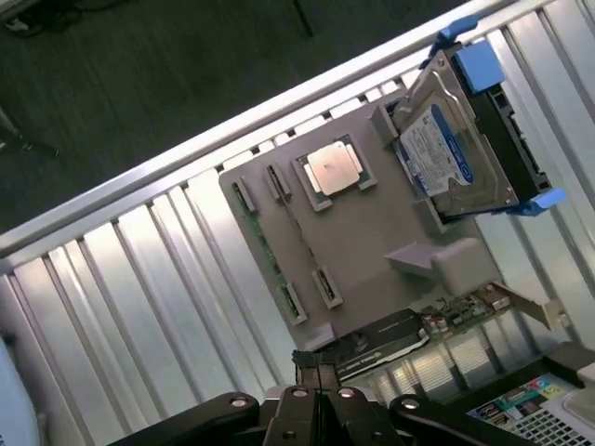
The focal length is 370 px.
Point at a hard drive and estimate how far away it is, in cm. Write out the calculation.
Pixel: (463, 153)
Edge pixels: (428, 63), (491, 210)
Size in the image = √((491 − 428)² + (210 − 63)²) = 160 px
True size ≈ 10.2 cm
Depth = focal length × true size ÷ size in the image = 370 × 10.2 ÷ 160 = 23.6 cm
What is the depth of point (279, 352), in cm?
35.8
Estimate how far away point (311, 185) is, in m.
0.35
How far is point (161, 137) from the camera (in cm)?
122.8
